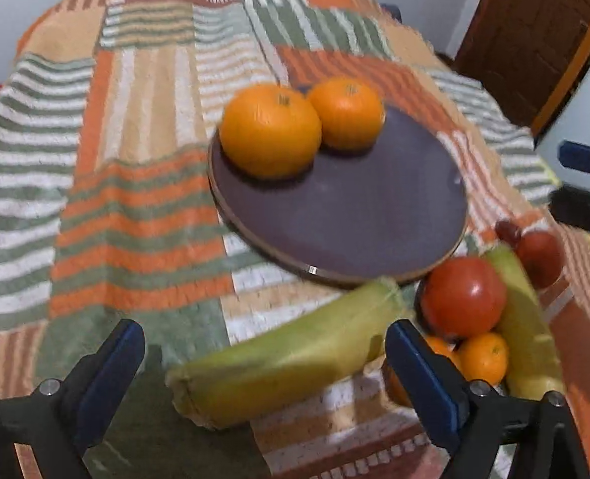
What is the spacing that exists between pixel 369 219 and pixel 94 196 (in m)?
0.186

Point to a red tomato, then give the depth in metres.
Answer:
(464, 296), 0.141 metres

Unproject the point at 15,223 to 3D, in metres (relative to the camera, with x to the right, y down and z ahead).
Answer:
(-0.196, -0.011, 0.153)

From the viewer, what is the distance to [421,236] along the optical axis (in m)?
0.196

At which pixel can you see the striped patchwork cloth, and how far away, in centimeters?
(144, 192), 19.1 centimeters

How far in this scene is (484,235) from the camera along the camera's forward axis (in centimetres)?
21.1

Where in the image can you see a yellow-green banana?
(291, 364)

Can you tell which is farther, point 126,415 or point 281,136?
point 281,136

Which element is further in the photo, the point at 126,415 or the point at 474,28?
the point at 474,28

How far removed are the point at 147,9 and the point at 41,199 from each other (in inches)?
11.74

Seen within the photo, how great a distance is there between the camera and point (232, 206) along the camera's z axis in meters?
0.179

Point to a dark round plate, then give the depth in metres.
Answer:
(345, 218), 0.201 metres

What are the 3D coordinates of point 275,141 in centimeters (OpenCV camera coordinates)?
(-1.1, -5.7, 17.5)

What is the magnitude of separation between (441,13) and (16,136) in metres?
2.227

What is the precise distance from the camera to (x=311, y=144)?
0.188 metres

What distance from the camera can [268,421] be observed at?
12.7cm

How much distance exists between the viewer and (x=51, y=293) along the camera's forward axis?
0.135 meters

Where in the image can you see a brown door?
[538, 12]

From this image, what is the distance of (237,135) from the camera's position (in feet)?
0.573

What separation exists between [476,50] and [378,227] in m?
2.180

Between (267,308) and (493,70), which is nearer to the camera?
(267,308)

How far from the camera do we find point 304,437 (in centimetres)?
12.6
